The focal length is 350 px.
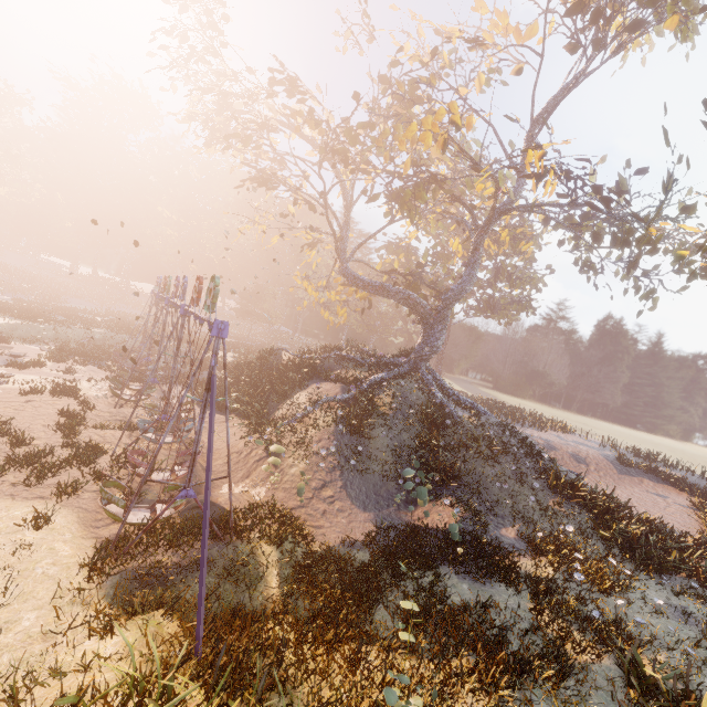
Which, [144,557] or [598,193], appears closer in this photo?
[144,557]

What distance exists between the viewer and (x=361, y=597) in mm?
9422

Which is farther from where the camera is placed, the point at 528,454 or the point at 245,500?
the point at 528,454

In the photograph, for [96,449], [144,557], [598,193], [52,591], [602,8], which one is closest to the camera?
[52,591]

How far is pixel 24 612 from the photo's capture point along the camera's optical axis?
6.77 m

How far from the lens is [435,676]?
6906 millimetres

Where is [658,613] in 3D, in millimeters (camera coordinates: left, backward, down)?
(-9160, -10602, 7802)

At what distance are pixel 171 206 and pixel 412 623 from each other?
79457mm

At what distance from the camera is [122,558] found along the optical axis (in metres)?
8.24

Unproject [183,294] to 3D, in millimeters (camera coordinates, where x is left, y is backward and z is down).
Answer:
(7162, -14930, -2496)

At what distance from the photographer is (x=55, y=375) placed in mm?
21406

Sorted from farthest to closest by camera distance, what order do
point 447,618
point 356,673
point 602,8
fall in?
point 602,8
point 447,618
point 356,673

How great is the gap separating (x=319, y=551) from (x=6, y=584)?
7641mm

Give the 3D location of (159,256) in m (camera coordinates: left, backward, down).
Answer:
(40.10, -73.12, -20.00)

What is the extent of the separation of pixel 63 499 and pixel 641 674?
49.9 feet

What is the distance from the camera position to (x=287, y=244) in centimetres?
7294

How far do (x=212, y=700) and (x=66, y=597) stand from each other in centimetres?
440

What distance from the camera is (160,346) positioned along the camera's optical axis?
18953 mm

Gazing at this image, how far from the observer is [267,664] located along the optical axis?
260 inches

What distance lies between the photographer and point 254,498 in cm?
1259

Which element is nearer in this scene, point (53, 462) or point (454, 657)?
point (454, 657)

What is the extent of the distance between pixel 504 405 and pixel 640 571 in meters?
32.6

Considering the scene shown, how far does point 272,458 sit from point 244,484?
93.1 inches
